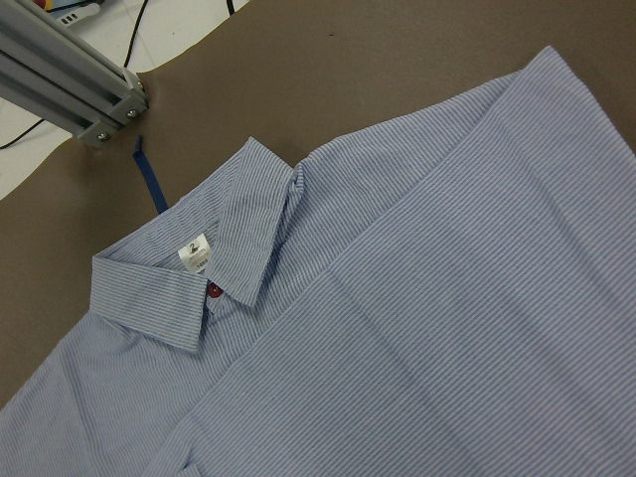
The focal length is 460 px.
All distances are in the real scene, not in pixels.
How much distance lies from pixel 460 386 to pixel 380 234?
0.103 meters

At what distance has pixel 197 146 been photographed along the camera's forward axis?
37.2cm

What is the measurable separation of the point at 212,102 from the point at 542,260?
273 mm

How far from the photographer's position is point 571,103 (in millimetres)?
268

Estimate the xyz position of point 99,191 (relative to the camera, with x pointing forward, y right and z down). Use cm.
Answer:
(39.8, -19.0, -4.0)

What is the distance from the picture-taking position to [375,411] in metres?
0.275

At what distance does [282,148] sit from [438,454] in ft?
0.749

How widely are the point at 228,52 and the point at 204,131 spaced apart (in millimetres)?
71

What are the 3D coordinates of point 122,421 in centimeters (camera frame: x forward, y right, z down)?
(33.7, -14.4, 13.6)

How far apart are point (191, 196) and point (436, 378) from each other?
22.3 centimetres

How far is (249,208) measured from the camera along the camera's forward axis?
1.074 feet

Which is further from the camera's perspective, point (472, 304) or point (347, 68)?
point (347, 68)

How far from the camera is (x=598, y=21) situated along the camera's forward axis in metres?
0.286

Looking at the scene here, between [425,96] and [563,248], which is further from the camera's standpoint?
[425,96]

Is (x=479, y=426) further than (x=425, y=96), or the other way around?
(x=425, y=96)

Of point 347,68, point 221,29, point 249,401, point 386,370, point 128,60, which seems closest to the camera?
point 386,370

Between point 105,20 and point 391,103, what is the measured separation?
471 mm

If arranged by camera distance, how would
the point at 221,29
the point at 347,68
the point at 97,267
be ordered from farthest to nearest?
the point at 221,29 → the point at 97,267 → the point at 347,68

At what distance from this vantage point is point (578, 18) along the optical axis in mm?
291

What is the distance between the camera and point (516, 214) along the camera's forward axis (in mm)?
273

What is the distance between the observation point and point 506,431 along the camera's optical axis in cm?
24.6

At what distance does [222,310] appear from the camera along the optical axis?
12.77 inches

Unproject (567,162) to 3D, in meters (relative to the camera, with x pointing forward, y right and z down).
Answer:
(0.265, 0.143, -0.043)
